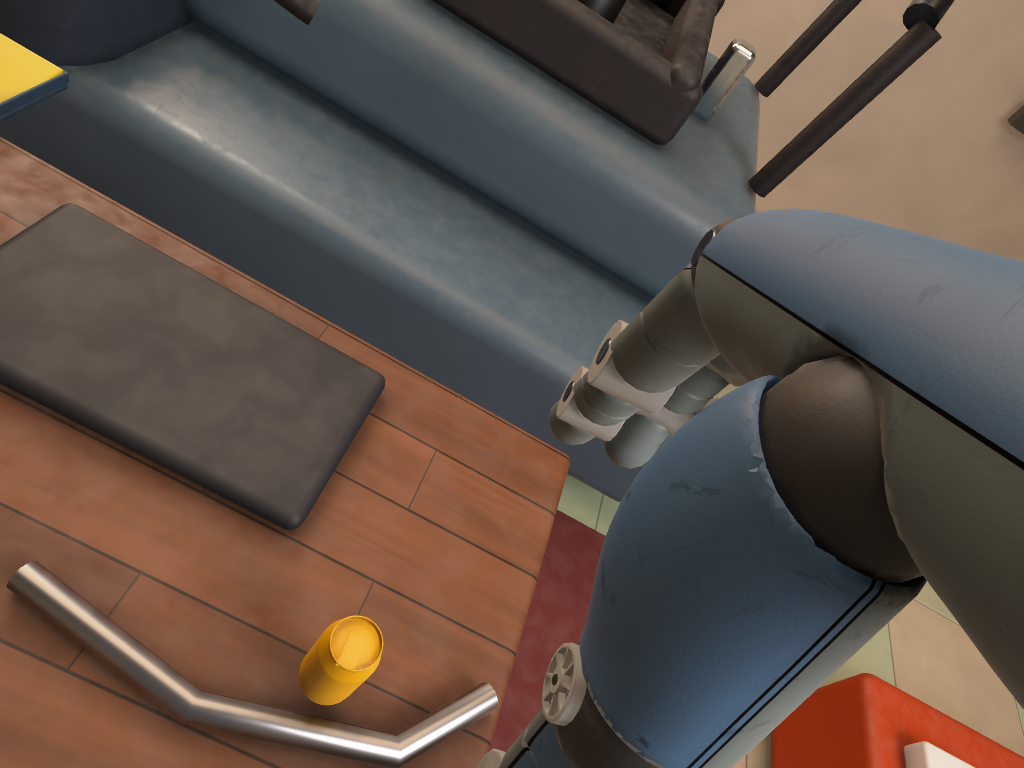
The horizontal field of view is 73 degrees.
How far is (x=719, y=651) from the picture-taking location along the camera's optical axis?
0.117 meters

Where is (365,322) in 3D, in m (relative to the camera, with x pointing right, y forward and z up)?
(-0.328, 1.538, 0.138)

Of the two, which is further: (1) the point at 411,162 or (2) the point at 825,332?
(1) the point at 411,162

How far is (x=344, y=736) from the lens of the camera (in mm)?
507

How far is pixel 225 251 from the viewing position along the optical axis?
59.40 inches

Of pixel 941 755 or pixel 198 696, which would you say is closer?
pixel 198 696

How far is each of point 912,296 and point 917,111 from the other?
341.2cm

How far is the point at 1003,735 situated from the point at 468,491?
7.177ft

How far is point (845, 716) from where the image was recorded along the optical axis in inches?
57.98

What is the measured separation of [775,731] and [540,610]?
25.41 inches

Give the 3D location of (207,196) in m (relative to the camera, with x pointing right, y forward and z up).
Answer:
(-0.629, 1.417, 0.387)

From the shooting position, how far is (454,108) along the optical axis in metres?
1.515

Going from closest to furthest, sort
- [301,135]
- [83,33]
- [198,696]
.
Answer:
[198,696], [83,33], [301,135]

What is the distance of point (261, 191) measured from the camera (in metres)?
1.396

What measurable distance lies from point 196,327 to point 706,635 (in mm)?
637

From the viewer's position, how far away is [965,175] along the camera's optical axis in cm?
299.2

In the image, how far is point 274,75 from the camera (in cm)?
160.9

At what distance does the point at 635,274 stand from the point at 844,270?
1592mm

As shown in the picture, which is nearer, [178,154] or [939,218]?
[178,154]

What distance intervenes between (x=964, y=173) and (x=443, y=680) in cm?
335.4

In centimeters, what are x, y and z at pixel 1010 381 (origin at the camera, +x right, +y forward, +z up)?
(6.0, 8.3, 0.0)

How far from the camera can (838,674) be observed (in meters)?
1.873

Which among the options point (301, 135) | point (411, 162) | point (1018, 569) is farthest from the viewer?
point (411, 162)
